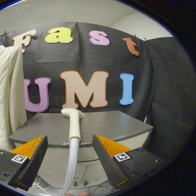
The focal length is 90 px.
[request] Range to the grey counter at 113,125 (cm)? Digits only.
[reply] 34.2
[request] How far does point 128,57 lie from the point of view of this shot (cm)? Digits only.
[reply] 73.4
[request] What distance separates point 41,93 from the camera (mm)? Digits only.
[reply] 524
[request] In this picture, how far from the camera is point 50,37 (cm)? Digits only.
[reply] 48.6
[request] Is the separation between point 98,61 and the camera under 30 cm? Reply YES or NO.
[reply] NO
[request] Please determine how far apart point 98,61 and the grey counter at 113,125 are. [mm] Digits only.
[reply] 533
